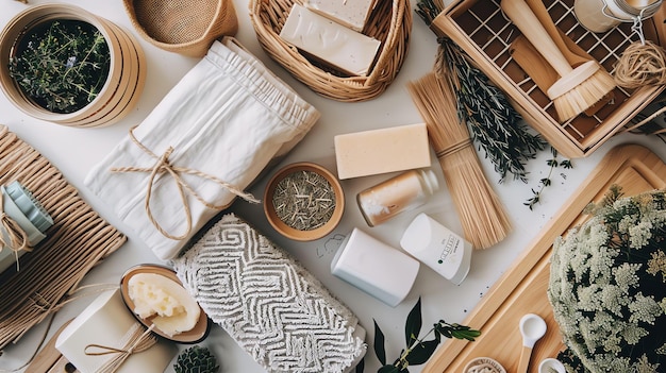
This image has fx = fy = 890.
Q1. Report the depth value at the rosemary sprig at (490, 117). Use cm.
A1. 85.5 centimetres

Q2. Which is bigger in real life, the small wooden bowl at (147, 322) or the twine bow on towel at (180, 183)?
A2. the twine bow on towel

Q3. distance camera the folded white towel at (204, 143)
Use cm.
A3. 81.4 centimetres

